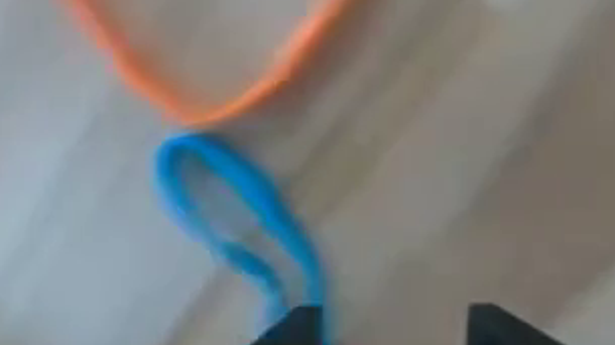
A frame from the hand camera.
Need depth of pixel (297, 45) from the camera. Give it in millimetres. 125 mm.
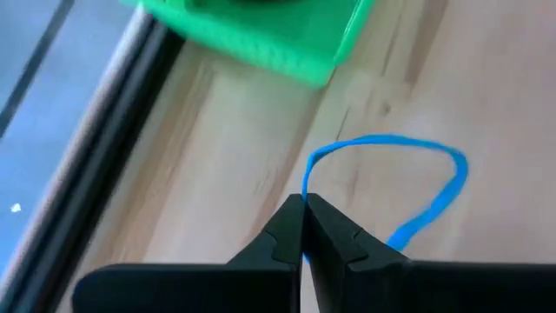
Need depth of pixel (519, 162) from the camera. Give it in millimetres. 136 mm.
